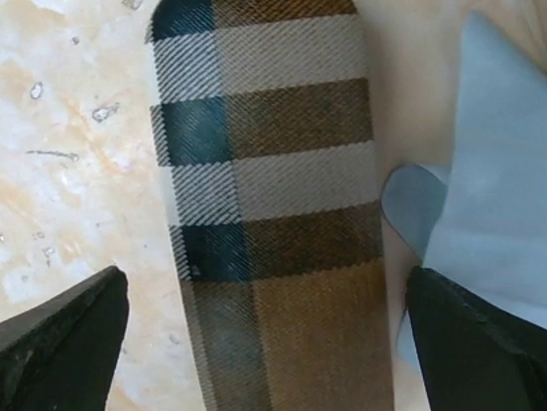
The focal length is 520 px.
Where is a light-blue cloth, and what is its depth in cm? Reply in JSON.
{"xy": [538, 220], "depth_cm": 15.7}
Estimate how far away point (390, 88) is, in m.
0.163
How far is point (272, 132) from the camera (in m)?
0.134
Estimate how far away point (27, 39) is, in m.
0.174
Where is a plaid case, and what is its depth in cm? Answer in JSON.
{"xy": [262, 107], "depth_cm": 13.3}
